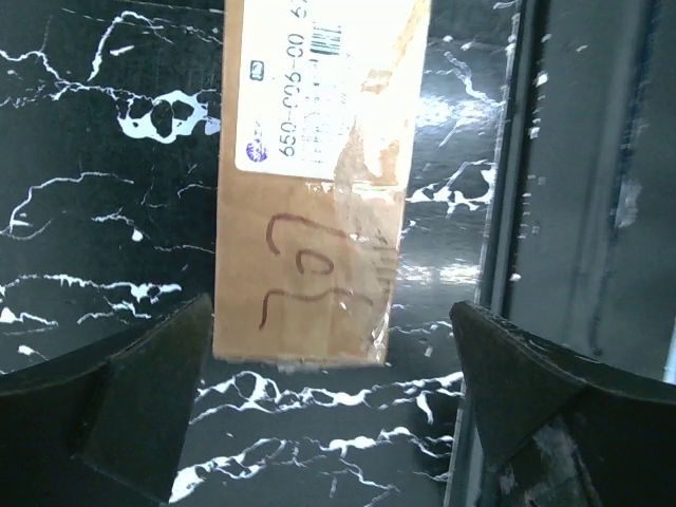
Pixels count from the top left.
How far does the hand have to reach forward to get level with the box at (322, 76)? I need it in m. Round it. 0.06 metres
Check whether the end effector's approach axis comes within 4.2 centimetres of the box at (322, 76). No
